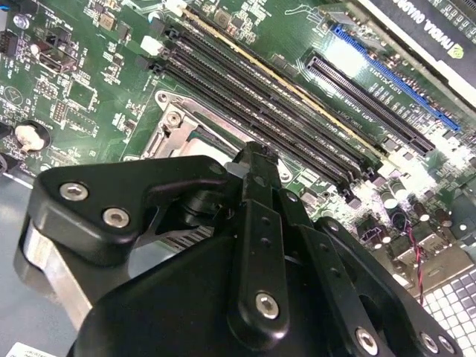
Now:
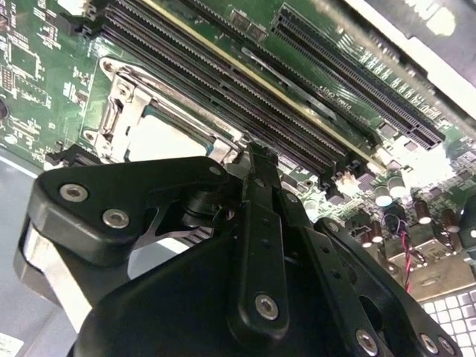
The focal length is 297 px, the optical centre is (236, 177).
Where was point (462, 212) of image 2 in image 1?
[450, 210]
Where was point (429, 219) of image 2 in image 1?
[427, 217]
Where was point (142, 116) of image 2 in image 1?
[187, 140]
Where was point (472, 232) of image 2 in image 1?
[461, 226]
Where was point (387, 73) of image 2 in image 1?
[388, 99]
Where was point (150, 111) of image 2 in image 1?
[195, 135]
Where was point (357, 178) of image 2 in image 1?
[372, 181]
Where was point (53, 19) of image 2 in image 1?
[120, 60]
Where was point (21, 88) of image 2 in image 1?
[71, 120]
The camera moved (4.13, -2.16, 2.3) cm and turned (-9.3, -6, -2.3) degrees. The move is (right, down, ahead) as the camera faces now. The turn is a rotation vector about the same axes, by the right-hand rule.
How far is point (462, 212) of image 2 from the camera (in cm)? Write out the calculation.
Same point in image 1: (450, 210)
Lens distortion: small
Without the rotation = (450, 210) rotated by (9.3, 6, 2.3) degrees = (499, 172)
Parallax in y = 172 - 212 = -40 px
Pixels from centre = 172 - 177 = -5 px
Depth = (focal length · move down - pixels from centre · move ahead) / parallax = (297 · (-2.16) - (-5) · 2.3) / (-40) = (-641.52 - (-11.5)) / (-40) = -630.02 / (-40) = 15.8 cm
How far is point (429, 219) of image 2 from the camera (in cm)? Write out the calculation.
Same point in image 1: (427, 217)
Lens distortion: small
Without the rotation = (427, 217) rotated by (9.3, 6, 2.3) degrees = (471, 178)
Parallax in x = 471 - 429 = 42 px
Pixels from centre = 471 - 236 = 235 px
Depth = (focal length · move right - pixels from centre · move ahead) / parallax = (297 · 4.13 - 235 · 2.3) / 42 = (1226.61 - 540.5) / 42 = 686.11 / 42 = 16.3 cm
